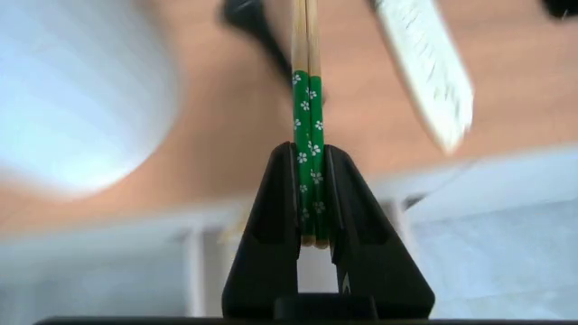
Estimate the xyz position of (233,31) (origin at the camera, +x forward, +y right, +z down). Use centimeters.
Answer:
(28.9, -5.3, -12.9)

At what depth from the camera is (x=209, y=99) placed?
0.872 ft

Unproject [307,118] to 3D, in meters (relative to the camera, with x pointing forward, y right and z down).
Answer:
(0.142, 0.009, -0.021)

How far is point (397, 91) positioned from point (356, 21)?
0.288ft

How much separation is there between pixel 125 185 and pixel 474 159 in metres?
0.271

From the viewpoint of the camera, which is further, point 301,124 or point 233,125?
point 233,125

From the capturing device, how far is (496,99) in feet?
0.744

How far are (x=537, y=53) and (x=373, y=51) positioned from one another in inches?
5.06

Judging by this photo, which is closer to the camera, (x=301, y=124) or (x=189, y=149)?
(x=301, y=124)

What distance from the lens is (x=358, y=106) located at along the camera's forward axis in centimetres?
24.2

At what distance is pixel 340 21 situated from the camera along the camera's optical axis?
28.0 cm

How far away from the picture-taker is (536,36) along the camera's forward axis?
0.244 metres

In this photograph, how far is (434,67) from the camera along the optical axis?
0.235 metres

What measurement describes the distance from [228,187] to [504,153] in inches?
8.02

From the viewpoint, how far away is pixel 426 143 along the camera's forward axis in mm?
220

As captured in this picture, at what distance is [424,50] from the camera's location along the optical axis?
0.242 meters

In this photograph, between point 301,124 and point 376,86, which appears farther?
point 376,86

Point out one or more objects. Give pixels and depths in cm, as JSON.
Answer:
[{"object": "spoon", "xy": [253, 22], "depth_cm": 28.4}, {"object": "knife", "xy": [424, 62], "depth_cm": 23.7}]
